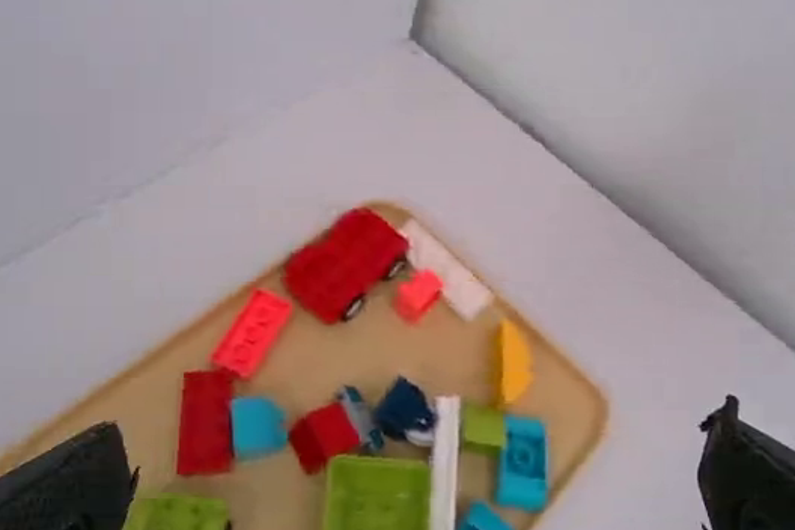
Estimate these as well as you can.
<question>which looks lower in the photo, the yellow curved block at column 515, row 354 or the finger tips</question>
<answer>The finger tips</answer>
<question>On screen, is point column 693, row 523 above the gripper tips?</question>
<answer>No</answer>
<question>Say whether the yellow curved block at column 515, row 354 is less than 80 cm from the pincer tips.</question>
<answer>Yes</answer>
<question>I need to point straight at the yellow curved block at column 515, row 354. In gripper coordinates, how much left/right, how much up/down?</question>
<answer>Right: 7.5 cm; down: 19.5 cm</answer>
